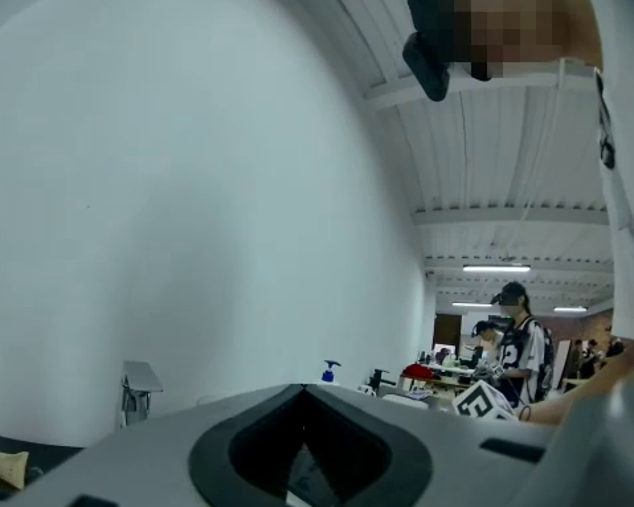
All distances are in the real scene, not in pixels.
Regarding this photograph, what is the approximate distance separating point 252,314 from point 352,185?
0.773m

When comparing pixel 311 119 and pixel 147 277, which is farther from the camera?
pixel 311 119

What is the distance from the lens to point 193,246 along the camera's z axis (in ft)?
1.127

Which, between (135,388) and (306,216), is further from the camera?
(306,216)

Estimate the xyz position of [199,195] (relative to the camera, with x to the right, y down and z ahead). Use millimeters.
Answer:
(-232, -123, 360)

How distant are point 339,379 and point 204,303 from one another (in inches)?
28.24

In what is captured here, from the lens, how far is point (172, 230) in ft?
1.024

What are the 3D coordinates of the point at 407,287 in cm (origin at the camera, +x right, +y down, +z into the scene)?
(93.8, 33.9, 197.9)

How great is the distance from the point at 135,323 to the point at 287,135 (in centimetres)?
63.6

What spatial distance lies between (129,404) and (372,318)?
114.4 centimetres

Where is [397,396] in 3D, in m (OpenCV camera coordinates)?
(0.610, 1.009, 1.181)

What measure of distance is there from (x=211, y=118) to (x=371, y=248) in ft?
3.119

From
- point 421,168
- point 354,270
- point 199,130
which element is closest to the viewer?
point 199,130

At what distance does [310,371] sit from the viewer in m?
0.615

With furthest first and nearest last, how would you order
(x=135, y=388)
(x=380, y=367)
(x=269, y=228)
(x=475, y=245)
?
(x=475, y=245), (x=380, y=367), (x=269, y=228), (x=135, y=388)

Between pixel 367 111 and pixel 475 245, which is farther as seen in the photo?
pixel 475 245

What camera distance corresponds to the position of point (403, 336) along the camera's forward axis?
1.892 meters

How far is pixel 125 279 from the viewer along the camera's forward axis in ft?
0.777

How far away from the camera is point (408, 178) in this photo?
203.3 centimetres

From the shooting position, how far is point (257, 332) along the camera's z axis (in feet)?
1.477

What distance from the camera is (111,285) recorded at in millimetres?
218

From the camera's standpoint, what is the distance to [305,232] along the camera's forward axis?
632mm

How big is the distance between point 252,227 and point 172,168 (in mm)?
213
